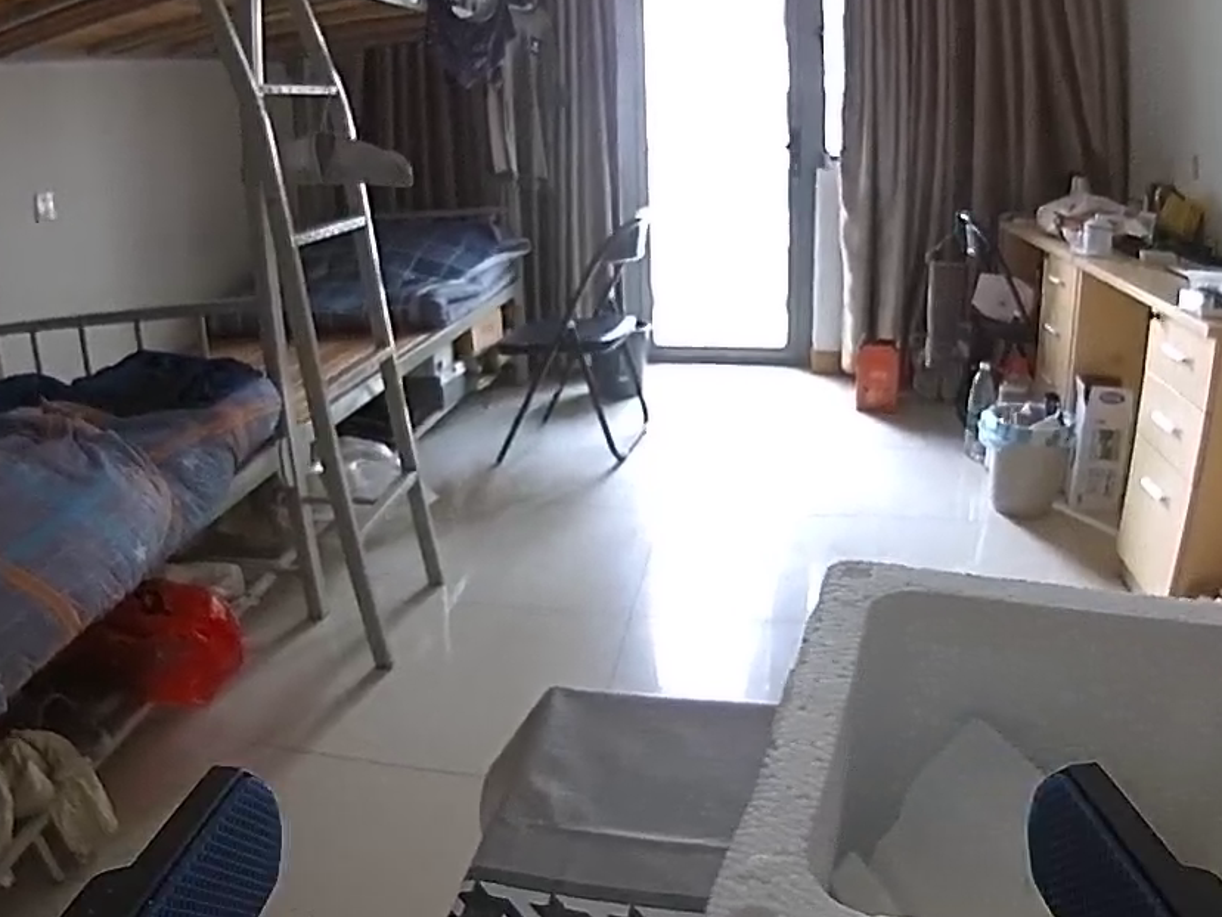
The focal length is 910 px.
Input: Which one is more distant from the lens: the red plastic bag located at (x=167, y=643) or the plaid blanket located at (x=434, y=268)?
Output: the plaid blanket
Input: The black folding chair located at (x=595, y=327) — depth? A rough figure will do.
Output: roughly 294cm
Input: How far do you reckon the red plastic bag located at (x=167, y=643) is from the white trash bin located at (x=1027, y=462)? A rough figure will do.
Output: roughly 221cm
